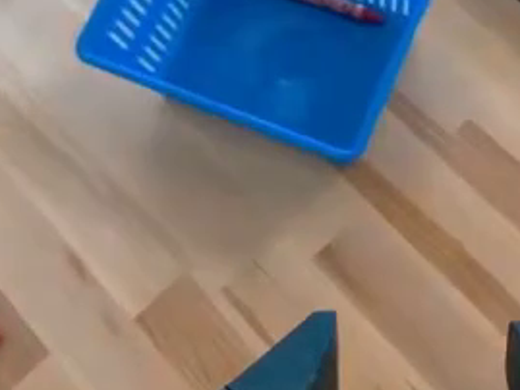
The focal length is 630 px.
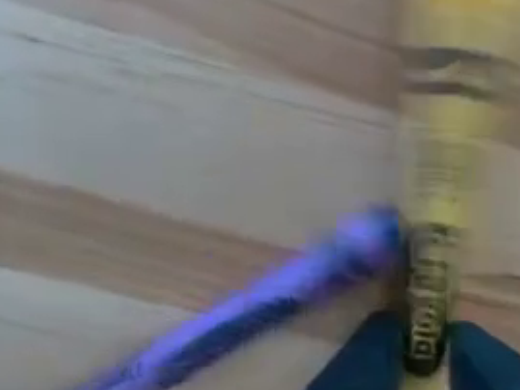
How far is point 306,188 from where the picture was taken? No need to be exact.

0.10 m

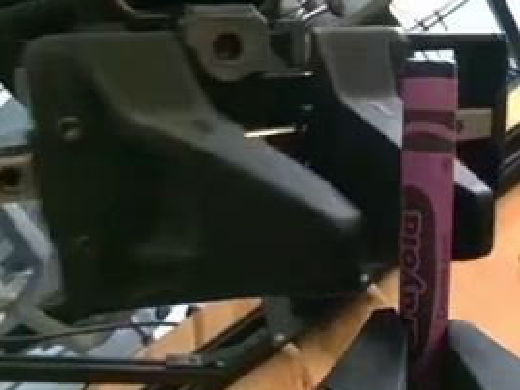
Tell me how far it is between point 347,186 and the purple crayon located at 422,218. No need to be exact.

0.05 m

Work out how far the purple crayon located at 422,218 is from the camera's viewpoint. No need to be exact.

0.09 m

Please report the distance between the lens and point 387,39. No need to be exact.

0.16 m

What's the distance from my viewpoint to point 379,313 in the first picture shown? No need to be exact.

0.32 m

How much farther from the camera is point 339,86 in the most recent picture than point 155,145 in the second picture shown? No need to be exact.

0.04 m

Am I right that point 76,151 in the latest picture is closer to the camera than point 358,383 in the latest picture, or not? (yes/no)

no

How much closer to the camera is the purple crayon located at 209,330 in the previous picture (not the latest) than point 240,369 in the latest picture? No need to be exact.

0.57 m

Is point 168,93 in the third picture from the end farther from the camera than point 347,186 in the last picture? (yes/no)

yes

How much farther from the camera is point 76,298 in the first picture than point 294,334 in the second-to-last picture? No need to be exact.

0.25 m

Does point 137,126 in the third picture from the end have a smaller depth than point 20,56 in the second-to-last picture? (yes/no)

no

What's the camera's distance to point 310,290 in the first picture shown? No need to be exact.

0.33 m

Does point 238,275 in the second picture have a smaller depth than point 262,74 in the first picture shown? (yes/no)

yes

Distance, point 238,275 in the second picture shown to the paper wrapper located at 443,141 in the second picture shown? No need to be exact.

0.04 m

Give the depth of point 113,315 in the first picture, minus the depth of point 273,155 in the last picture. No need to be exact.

0.25 m

